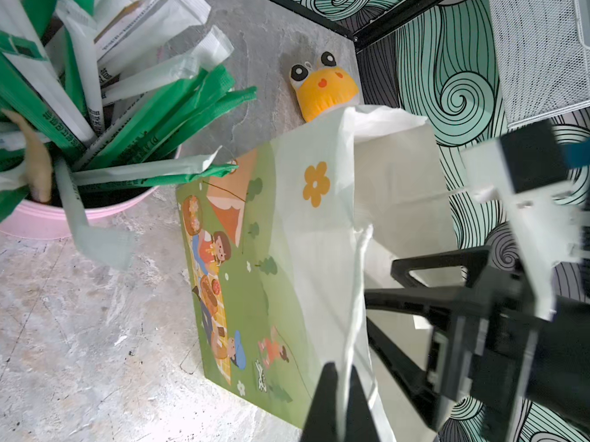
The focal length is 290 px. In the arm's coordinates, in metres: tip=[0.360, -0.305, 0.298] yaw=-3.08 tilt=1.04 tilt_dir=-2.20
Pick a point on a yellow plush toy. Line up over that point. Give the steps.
Yellow plush toy: at (324, 86)
Going straight down, the gripper lands at: (107, 323)
Offset right in the image ≈ 0.217 m
Offset up in the image ≈ 0.324 m
Image right, in the arm's axes = (cos(yaw), sin(yaw)) = (cos(-3.08), sin(-3.08)) = (-0.998, -0.062)
Image up, in the arm's axes = (-sin(yaw), cos(yaw)) = (0.062, -0.998)
Move = offset right * image right + offset up * image up = 0.217 * (-0.998, -0.062) + 0.324 * (0.062, -0.998) = (-0.196, -0.337) m
Goal = tip + move = (0.360, -0.305) + (-0.196, -0.337) = (0.164, -0.642) m
Length of the move = sqrt((-0.196)^2 + (-0.337)^2) = 0.390 m
Lined up already (within 0.02 m)? 0.390 >= 0.02, so no
